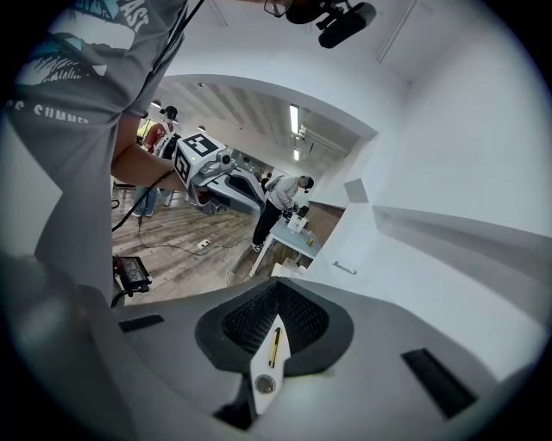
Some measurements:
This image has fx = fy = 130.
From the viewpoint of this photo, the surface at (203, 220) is 2.438 m away.
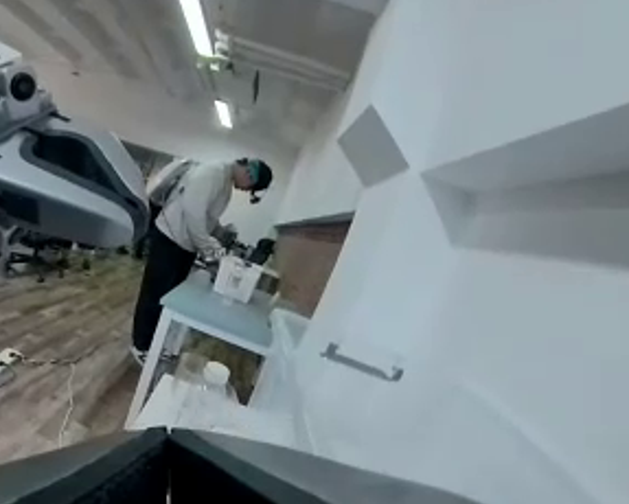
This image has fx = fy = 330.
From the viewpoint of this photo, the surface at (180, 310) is 1.341 m away.
